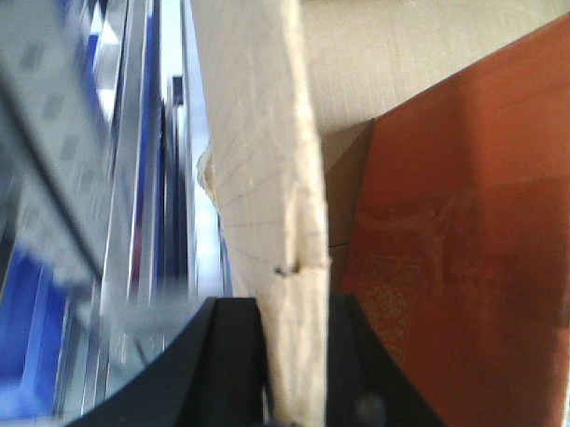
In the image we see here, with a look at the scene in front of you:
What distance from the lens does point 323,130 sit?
0.958 feet

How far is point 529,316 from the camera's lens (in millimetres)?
172

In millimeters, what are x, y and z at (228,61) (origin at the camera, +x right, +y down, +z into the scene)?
(-15, -41, 120)

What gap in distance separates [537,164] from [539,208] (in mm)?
17

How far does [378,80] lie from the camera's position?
308 mm

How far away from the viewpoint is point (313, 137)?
77 mm

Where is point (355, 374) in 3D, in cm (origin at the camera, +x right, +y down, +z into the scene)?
(1.2, 2.7, 7.8)

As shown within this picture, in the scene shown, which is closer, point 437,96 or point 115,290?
point 437,96

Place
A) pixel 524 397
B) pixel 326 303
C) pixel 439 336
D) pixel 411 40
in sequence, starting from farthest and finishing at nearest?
pixel 411 40
pixel 439 336
pixel 524 397
pixel 326 303

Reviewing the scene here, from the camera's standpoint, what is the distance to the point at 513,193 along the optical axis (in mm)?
189

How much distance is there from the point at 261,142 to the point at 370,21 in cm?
25.9

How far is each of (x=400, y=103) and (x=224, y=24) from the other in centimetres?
20.5

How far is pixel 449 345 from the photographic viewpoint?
0.217 meters

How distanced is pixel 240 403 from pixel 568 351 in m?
0.127

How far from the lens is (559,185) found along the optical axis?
16.6 cm

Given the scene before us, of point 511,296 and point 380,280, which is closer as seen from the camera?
point 511,296

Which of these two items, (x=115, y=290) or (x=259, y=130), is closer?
(x=259, y=130)

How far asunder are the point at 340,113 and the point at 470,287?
13.9 cm

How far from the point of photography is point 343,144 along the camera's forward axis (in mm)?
297

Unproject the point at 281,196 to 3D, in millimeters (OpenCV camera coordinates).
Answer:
(-1, -3, 84)

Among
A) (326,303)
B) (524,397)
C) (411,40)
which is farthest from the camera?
(411,40)

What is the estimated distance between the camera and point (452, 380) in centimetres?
21.1

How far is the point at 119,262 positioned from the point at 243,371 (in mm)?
357
